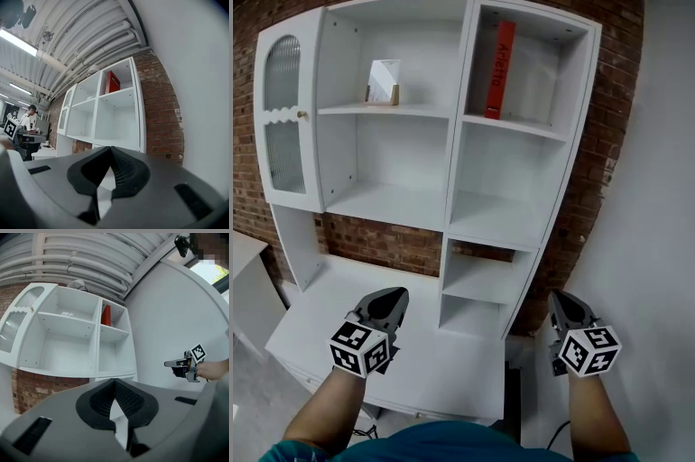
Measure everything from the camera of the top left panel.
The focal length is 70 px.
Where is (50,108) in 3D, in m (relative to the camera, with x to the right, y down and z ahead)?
(-3.426, -0.354, 2.749)

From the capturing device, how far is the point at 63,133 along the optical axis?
59.3 centimetres

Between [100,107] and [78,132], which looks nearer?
[100,107]

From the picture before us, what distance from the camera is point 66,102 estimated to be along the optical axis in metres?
0.781

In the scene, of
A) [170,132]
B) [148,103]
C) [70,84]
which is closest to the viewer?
[170,132]

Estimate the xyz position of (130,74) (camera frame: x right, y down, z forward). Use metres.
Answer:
(0.156, -0.388, 0.591)

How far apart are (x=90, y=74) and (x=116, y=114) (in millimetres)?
715

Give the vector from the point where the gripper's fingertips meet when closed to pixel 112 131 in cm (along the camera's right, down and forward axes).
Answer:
(0.1, 10.2, 49.1)

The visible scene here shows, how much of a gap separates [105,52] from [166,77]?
3.109 ft

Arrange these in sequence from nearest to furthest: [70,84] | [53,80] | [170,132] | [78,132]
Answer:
[170,132]
[78,132]
[70,84]
[53,80]

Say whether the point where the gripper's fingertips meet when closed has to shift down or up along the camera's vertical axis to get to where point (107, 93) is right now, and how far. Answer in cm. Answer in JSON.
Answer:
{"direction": "up", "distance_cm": 20.2}

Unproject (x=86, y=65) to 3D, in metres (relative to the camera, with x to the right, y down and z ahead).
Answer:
(-0.565, -1.021, 1.155)

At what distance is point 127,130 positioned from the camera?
0.552 meters

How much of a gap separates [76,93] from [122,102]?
0.592m

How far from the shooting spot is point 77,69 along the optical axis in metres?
1.135

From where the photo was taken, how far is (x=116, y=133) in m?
0.587

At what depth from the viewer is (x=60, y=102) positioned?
1919mm

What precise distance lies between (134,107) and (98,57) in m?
1.144

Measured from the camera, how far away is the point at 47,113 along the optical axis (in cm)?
238.2

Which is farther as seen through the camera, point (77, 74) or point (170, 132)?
point (77, 74)

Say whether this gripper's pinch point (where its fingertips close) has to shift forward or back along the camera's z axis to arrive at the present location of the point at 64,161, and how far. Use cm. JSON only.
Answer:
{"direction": "back", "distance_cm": 6.1}

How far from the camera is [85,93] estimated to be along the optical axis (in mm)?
872

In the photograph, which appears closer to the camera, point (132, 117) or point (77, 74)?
point (132, 117)

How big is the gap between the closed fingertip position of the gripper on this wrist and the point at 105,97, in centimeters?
41.1

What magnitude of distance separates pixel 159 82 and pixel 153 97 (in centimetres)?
17.9

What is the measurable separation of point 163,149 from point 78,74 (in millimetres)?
2411

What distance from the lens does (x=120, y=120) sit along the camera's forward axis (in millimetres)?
607
